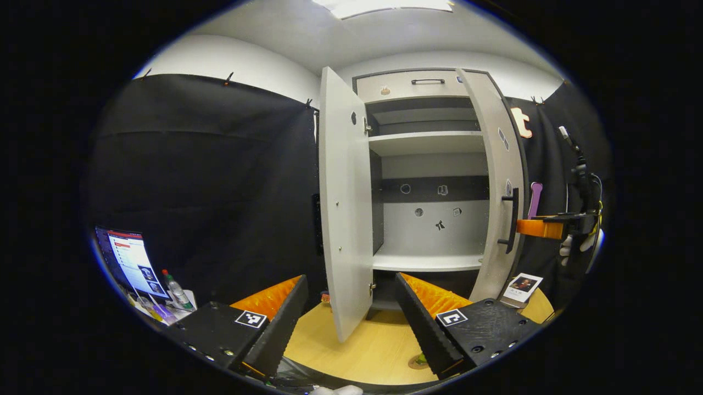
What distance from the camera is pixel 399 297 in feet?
0.41

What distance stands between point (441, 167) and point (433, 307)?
689mm

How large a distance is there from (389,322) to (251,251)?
0.72 metres

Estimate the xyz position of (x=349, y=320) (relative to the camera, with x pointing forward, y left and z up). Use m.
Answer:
(0.357, 0.014, -0.347)

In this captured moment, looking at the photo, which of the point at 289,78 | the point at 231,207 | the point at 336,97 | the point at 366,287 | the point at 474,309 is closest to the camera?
the point at 474,309

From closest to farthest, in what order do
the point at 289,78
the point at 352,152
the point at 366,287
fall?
the point at 352,152
the point at 366,287
the point at 289,78

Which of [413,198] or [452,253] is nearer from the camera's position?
[452,253]

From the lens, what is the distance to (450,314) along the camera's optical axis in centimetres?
6.5

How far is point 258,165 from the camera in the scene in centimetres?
75.4

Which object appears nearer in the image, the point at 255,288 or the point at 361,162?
the point at 361,162

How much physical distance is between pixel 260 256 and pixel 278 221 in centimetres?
22.8

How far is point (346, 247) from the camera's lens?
13.80 inches

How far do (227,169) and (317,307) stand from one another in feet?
2.74

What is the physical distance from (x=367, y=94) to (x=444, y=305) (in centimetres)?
60.3

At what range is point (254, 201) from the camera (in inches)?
29.31

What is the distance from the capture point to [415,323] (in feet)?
0.27

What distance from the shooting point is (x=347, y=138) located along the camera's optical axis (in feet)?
1.18

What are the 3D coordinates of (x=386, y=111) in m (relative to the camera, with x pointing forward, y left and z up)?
(0.544, -0.110, 0.358)

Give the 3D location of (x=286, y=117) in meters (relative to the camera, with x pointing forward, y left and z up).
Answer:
(0.855, 0.390, 0.538)

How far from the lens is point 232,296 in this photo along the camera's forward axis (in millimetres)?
586

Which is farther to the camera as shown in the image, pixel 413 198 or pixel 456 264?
pixel 413 198

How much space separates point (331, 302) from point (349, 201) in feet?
0.80

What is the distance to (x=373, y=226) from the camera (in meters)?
0.62
